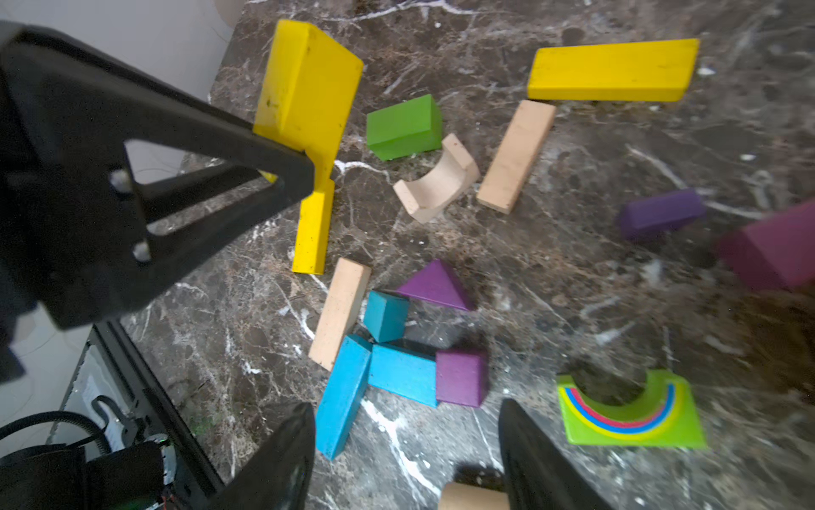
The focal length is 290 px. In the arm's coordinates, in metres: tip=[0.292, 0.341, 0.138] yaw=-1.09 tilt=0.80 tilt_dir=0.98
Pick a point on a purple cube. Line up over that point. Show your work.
Purple cube: at (461, 377)
Going straight down, the gripper lands at: (475, 372)
Error right in the image ~ -0.009 m
Error up in the image ~ -0.003 m
Image right, in the arm's axes = (cos(yaw), sin(yaw)) = (cos(-1.09), sin(-1.09)) = (0.462, -0.887)
Image up, in the arm's axes = (-sin(yaw), cos(yaw)) = (0.887, 0.462)
Move = error right * image right + error up * image up = -0.009 * (0.462, -0.887) + (-0.003) * (0.887, 0.462) = (-0.007, 0.007) m
New position = tip + move = (0.292, 0.341) + (-0.007, 0.007) = (0.285, 0.348) m
Length of the move = sqrt((-0.007)**2 + 0.007**2) = 0.010 m
Lined up already (within 0.02 m)? 0.010 < 0.02, so yes
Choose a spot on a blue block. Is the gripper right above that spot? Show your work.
Blue block: at (404, 372)
Going straight down, the gripper lands at: (475, 372)
Error right in the image ~ -0.057 m
Error up in the image ~ -0.006 m
Image right, in the arm's axes = (cos(yaw), sin(yaw)) = (cos(-1.09), sin(-1.09)) = (0.462, -0.887)
Image up, in the arm's axes = (-sin(yaw), cos(yaw)) = (0.887, 0.462)
Move = error right * image right + error up * image up = -0.057 * (0.462, -0.887) + (-0.006) * (0.887, 0.462) = (-0.032, 0.048) m
New position = tip + move = (0.292, 0.341) + (-0.032, 0.048) = (0.260, 0.389) m
Length of the move = sqrt((-0.032)**2 + 0.048**2) = 0.058 m
Lined up (within 0.02 m)? 0.058 >= 0.02, so no
